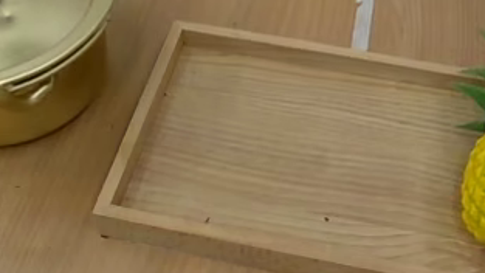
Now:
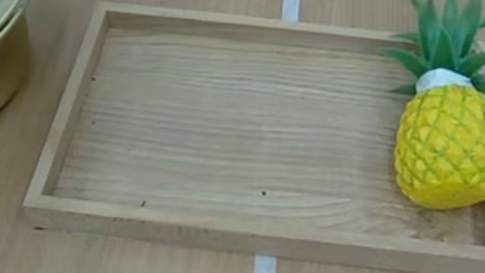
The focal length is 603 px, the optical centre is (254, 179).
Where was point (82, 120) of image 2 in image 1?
[153, 134]
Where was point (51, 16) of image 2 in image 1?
[128, 31]
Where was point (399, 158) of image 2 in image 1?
[466, 195]
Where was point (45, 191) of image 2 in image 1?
[114, 201]
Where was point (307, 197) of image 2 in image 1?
[369, 226]
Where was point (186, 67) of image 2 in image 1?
[256, 89]
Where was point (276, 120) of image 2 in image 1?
[342, 147]
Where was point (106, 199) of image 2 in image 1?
[171, 213]
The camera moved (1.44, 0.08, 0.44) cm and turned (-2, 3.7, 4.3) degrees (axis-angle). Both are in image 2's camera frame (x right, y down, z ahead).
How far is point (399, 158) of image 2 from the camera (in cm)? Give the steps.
In image 1: (466, 195)
Lens distortion: small
Without the rotation = (466, 195) rotated by (2, -3.7, -4.3) degrees = (423, 160)
Shift in x = 423 − 399 = 24 px
Pixels from centre = 423 − 254 = 169 px
Depth = (focal length × move right − pixels from centre × move ahead) / shift = (603 × 1.44 − 169 × 0.44) / 24 = (868.32 − 74.36) / 24 = 793.96 / 24 = 33.1 cm
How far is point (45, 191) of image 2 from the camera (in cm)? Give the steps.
In image 1: (114, 201)
Lens distortion: small
Without the rotation = (114, 201) rotated by (2, -3.7, -4.3) degrees = (74, 192)
Shift in x = 74 − 45 = 29 px
Pixels from centre = 74 − 254 = -180 px
Depth = (focal length × move right − pixels from centre × move ahead) / shift = (603 × 1.44 − (-180) × 0.44) / 29 = (868.32 − (-79.2)) / 29 = 947.52 / 29 = 32.7 cm
